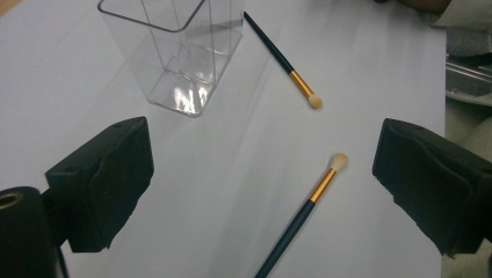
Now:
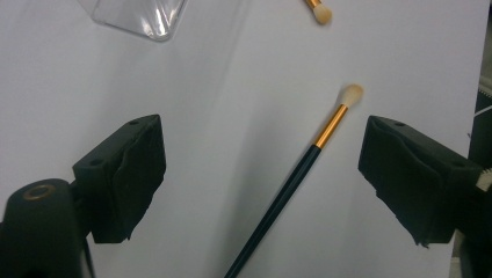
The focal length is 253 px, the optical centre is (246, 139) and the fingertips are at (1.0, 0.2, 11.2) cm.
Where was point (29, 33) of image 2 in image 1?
[102, 108]
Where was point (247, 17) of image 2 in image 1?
[259, 102]
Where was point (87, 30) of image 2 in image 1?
[142, 108]
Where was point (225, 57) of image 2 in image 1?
[241, 129]
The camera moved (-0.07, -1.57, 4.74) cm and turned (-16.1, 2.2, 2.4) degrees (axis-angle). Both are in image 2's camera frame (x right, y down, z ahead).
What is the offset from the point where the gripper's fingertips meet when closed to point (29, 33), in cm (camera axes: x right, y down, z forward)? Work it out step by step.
Same point in image 1: (102, 108)
Lens distortion: small
Corrected for the turn = (102, 108) rotated by (16.1, -2.2, -2.4) degrees = (74, 37)
Disparity in x = 74 - 29 = 45 px
Pixels from centre = 74 - 246 = -172 px
Depth = (focal length × move right - pixels from centre × move ahead) / disparity = (253 × (-0.07) - (-172) × 4.74) / 45 = (-17.71 - (-815.28)) / 45 = 797.57 / 45 = 17.7 cm
Right of the camera = (x - centre x) × depth / focal length = (29 - 246) × 17.7 / 253 = -15.2 cm
Down from the camera = (y - centre y) × depth / focal length = (33 - 139) × 17.7 / 253 = -7.4 cm
From the fingertips = (right, down, depth) - fingertips = (-15.2, -7.4, 17.7) - (1.0, 0.2, 11.2) = (-16.2, -7.6, 6.5) cm
Would the fingertips close on that exact spot? no
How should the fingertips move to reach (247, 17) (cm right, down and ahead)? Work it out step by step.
Same point in image 1: (259, 102)
Lens distortion: small
Corrected for the turn = (259, 102) rotated by (16.1, -2.2, -2.4) degrees = (247, 24)
Disparity in y = 24 - 17 = 7 px, too small to triangulate
Depth by eye ≈ 19.0 cm
Right of the camera = (x - centre x) × depth / focal length = (247 - 246) × 19.0 / 253 = 0.1 cm
Down from the camera = (y - centre y) × depth / focal length = (17 - 139) × 19.0 / 253 = -9.2 cm
From the fingertips = (right, down, depth) - fingertips = (0.1, -9.2, 19.0) - (1.0, 0.2, 11.2) = (-0.9, -9.4, 7.8) cm
Would the fingertips close on that exact spot? no
